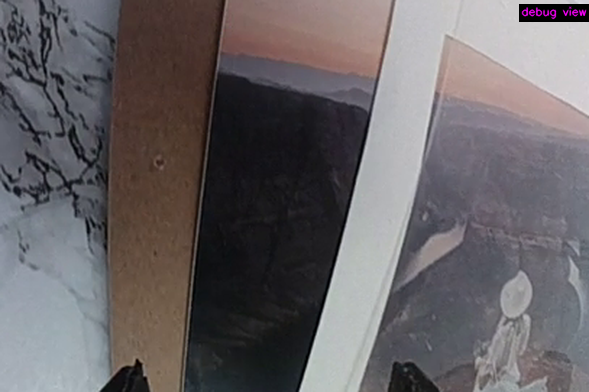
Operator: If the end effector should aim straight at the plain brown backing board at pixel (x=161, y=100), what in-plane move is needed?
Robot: 2.9cm to the left, then 4.2cm up
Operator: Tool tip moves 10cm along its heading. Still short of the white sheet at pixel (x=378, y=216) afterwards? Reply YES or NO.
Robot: NO
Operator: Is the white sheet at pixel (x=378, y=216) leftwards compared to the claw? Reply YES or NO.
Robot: NO
